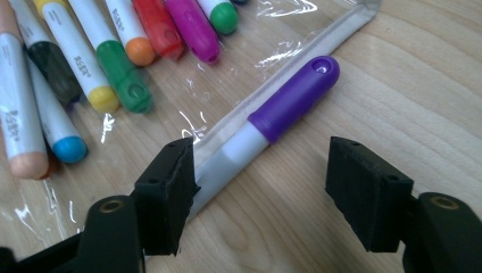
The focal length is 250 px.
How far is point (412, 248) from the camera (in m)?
0.063
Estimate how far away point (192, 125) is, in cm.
13.0
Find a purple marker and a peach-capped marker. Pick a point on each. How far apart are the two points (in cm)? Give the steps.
Purple marker: pixel (298, 94), depth ≈ 11.0 cm
Peach-capped marker: pixel (135, 42), depth ≈ 13.5 cm
Gap across the image ≈ 8.9 cm
Depth gap = 13.5 − 11.0 = 2.5 cm
Straight-line distance = √(gap across the image² + depth gap²) = √(8.9² + 2.5²) = 9.2 cm
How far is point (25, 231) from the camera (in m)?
0.136
